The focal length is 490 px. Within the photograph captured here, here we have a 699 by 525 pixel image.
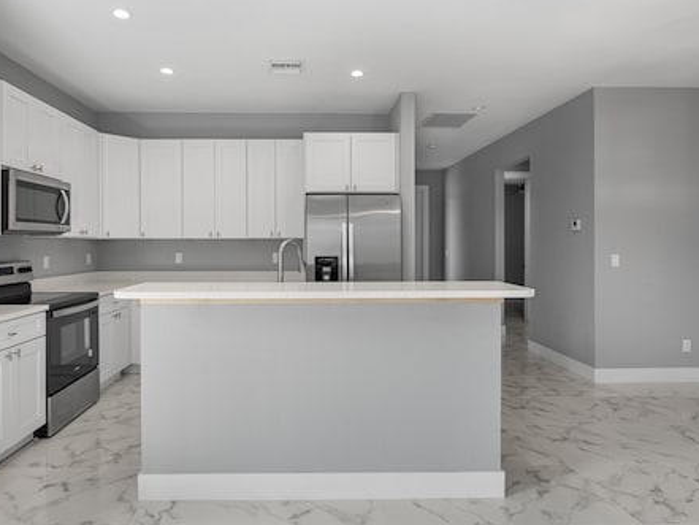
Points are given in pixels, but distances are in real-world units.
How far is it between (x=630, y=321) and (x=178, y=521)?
14.0ft

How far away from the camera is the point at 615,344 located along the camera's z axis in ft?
15.6

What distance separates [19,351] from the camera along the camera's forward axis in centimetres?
276

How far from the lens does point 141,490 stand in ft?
7.92

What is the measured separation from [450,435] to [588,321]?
2.87 m

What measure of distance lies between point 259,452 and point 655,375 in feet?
13.2

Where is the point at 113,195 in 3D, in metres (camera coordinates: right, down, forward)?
(-2.41, -0.68, 4.77)

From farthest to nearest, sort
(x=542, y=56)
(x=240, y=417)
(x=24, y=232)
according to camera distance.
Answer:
1. (x=542, y=56)
2. (x=24, y=232)
3. (x=240, y=417)

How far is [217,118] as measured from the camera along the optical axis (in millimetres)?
5199

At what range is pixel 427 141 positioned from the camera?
6.93 meters

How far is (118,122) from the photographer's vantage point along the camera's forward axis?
16.7ft

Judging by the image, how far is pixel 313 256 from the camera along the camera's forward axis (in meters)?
4.60

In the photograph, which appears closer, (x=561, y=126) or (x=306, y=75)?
(x=306, y=75)

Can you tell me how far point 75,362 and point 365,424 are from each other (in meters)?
2.27

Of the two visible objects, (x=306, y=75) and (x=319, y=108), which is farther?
(x=319, y=108)

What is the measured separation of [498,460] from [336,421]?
0.85 m

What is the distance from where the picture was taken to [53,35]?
3148 mm

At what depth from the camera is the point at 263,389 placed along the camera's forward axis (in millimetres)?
2490

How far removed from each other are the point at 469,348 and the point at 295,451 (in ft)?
3.40

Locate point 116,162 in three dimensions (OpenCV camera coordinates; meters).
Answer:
(-2.38, -1.02, 4.77)

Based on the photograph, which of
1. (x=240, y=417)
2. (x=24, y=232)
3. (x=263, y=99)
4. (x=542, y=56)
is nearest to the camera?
(x=240, y=417)

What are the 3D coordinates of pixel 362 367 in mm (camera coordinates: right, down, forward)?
(58, 533, 2537)

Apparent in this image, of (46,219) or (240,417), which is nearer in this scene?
(240,417)
